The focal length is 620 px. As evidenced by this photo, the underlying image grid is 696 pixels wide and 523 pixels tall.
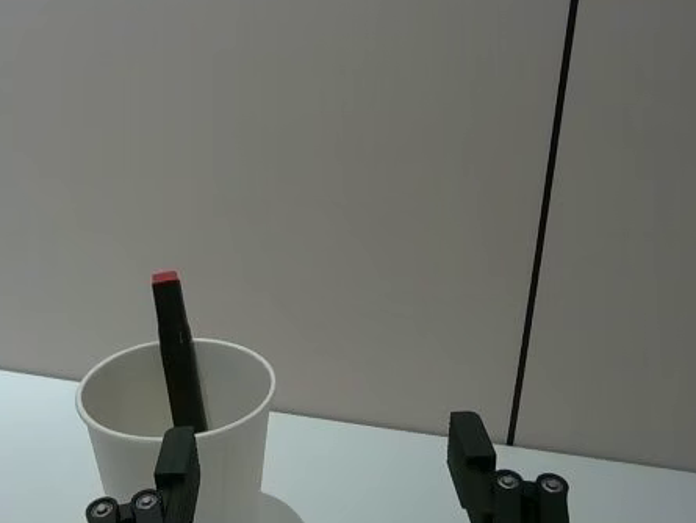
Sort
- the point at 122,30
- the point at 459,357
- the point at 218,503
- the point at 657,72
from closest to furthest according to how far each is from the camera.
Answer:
the point at 218,503
the point at 657,72
the point at 122,30
the point at 459,357

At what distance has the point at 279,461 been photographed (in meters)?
0.43

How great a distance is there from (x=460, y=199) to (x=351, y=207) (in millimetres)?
71

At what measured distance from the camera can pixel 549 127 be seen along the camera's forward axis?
1.219ft

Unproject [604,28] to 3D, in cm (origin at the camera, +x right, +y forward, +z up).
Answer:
(14.1, 34.6, 12.8)

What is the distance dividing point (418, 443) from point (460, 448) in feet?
1.01

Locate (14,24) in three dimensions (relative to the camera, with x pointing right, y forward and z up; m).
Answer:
(-0.227, 0.402, 0.162)

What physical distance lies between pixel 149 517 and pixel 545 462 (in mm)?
358

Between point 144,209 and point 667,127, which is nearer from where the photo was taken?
point 667,127

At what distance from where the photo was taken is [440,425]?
461 mm

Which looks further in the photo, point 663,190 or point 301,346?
point 301,346

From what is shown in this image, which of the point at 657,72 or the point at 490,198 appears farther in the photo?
the point at 490,198

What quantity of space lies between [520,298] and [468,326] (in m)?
0.04

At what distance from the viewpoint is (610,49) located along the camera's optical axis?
0.35 meters

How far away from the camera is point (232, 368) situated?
320 mm

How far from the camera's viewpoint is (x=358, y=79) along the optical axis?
379 mm

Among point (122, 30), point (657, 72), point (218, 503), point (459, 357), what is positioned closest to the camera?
point (218, 503)

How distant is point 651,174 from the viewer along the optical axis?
37.1cm

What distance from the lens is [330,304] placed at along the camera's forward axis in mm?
440

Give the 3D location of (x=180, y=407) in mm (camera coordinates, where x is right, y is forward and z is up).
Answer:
(-86, 312, -75)

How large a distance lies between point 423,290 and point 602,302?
0.375ft

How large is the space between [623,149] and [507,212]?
7.4cm

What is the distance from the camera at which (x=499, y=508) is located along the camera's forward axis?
14.5 centimetres
